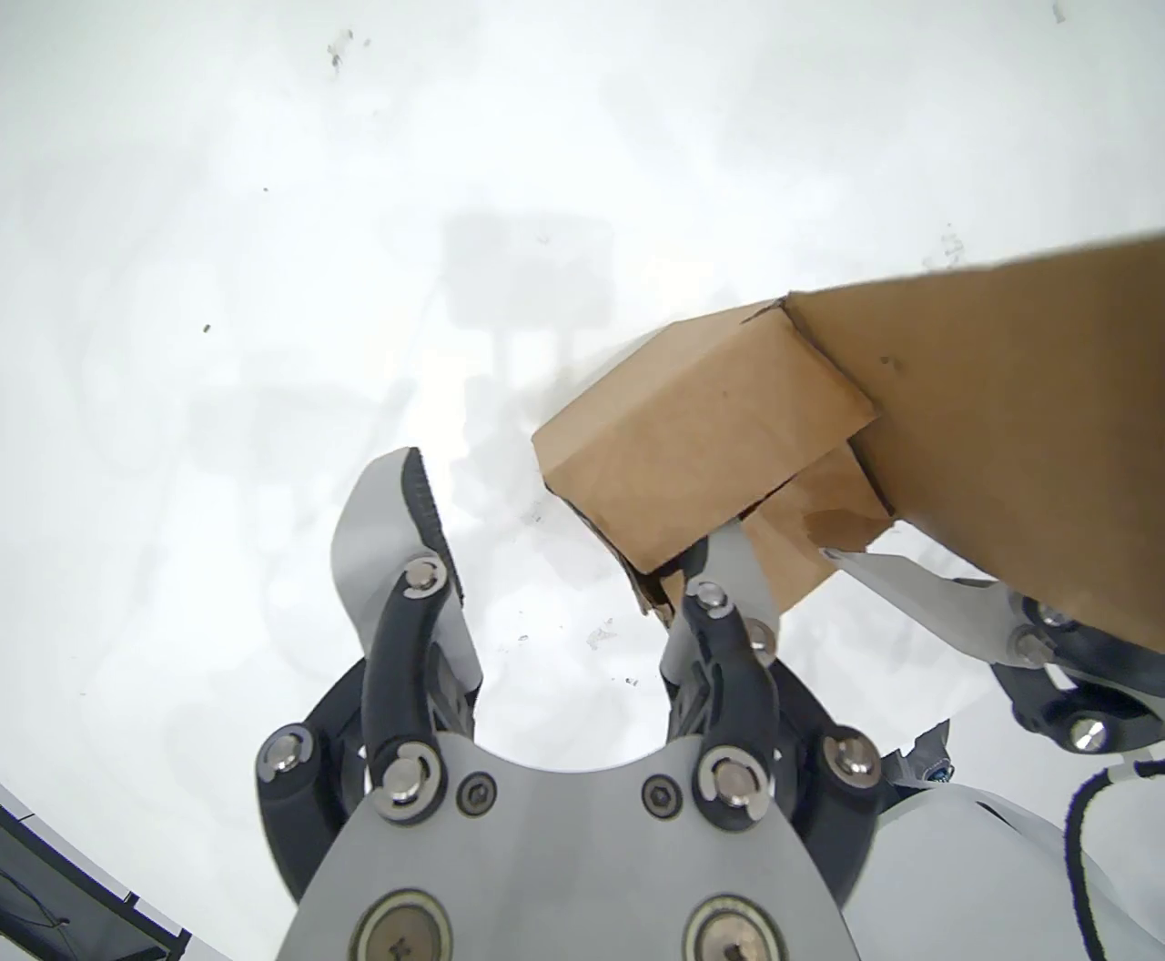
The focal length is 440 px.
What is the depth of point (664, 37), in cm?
15.6
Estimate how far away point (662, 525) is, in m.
0.11
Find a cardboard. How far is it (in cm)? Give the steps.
Position in the image: (725, 405)
Opposite edges: (586, 517), (807, 343)
Size in pixels = √((807 - 586)² + (517 - 343)²) = 281 px
True size ≈ 6.8 cm
Distance from the camera = focal length × true size / size in pixels = 440 × 6.8 / 281 = 10.6 cm
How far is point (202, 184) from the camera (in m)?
0.15
